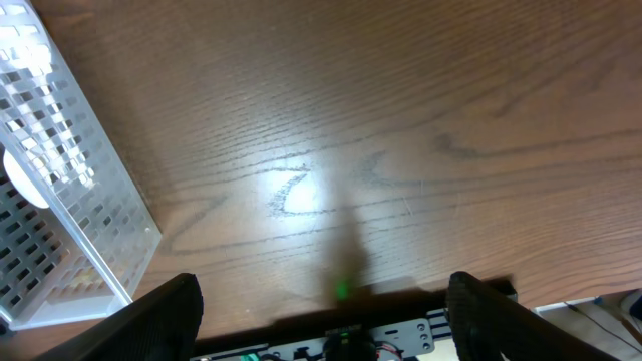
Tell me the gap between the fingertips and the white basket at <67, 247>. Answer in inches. around 14.8 in
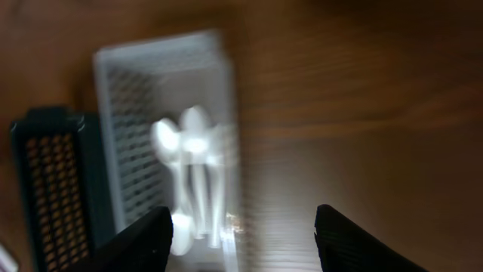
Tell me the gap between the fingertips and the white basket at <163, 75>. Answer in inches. around 10.7 in
